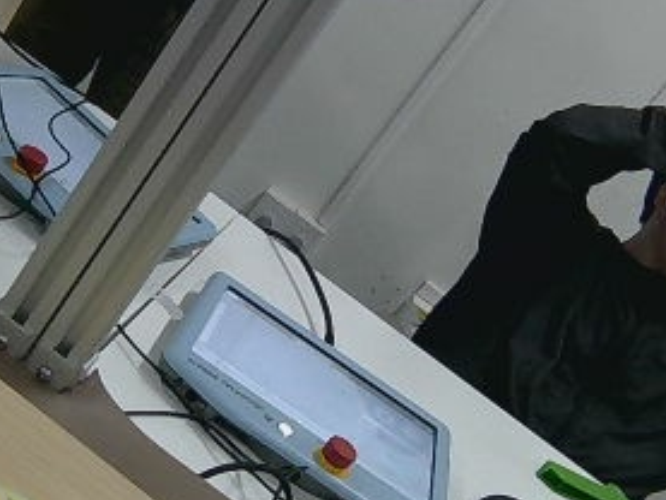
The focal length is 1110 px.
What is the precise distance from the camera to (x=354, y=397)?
1098mm

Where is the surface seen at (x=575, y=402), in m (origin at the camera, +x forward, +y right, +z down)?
(1.593, 0.345, 0.218)

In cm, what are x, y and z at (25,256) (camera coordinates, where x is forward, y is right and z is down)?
(98.5, -27.6, 0.5)

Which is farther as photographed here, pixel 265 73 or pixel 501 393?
pixel 501 393

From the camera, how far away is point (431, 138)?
2.563 metres

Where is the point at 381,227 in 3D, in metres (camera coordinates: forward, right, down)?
(2.644, 0.113, -0.054)

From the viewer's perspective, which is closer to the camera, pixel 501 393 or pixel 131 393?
pixel 131 393

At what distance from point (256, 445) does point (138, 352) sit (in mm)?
134

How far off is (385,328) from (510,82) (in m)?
1.268

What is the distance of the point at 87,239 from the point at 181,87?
0.347 ft

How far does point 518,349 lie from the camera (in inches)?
62.76

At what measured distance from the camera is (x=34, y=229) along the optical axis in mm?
1031

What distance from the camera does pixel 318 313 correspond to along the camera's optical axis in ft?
4.118

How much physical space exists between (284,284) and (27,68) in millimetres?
382

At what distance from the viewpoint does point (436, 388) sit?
131.4cm

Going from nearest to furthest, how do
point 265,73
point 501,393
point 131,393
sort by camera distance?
point 265,73
point 131,393
point 501,393

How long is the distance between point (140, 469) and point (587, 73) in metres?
2.007

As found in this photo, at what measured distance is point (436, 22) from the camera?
2486mm

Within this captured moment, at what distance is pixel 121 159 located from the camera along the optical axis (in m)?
0.613

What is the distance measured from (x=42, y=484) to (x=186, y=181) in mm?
180

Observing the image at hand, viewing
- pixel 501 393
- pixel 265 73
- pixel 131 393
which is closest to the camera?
pixel 265 73

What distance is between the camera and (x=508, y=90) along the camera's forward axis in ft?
8.223
